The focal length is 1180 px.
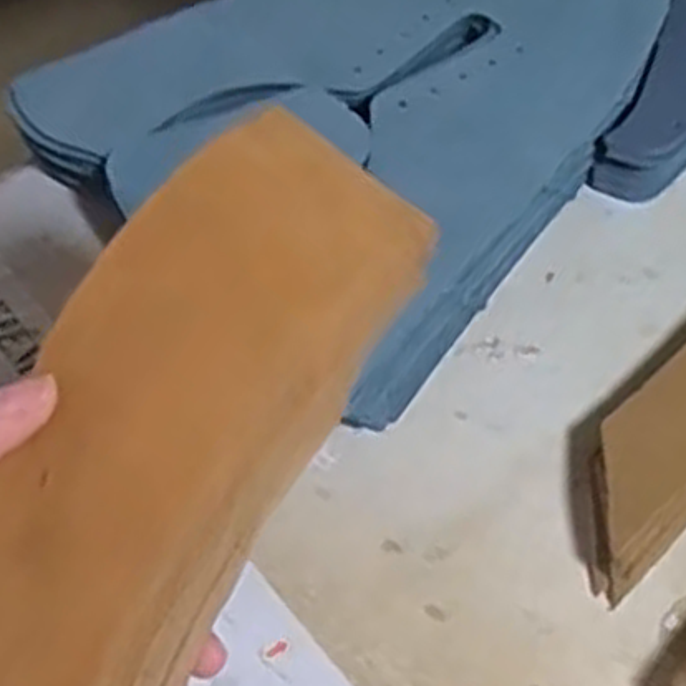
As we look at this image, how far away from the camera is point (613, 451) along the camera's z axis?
1.343 ft

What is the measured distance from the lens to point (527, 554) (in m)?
0.411

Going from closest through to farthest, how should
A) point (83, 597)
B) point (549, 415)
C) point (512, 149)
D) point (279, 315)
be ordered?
point (83, 597) → point (279, 315) → point (549, 415) → point (512, 149)

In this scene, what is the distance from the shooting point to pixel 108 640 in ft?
0.724

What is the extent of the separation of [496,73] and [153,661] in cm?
35.6

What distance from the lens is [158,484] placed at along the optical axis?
232mm

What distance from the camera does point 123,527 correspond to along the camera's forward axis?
23.0 cm

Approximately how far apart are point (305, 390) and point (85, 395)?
0.154 ft

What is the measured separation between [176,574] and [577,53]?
368mm

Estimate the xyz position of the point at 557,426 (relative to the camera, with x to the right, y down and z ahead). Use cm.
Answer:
(8.0, 3.1, 44.0)

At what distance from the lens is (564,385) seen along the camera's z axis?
1.484ft

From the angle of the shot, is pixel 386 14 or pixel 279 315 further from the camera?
pixel 386 14

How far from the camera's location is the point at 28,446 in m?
0.246

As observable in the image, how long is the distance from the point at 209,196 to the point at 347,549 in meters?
0.176

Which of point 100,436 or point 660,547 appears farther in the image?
point 660,547

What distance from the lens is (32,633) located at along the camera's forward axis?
226 millimetres

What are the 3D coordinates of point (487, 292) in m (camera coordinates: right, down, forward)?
(0.059, -0.020, 0.476)

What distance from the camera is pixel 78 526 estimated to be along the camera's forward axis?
0.233m

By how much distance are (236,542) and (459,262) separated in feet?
0.753

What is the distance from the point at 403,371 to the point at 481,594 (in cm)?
8.8

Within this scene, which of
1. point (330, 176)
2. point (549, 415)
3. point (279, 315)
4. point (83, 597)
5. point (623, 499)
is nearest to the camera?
point (83, 597)

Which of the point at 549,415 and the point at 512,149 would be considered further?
the point at 512,149

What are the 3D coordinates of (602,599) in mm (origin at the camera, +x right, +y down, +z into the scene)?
(88, 87, 400)
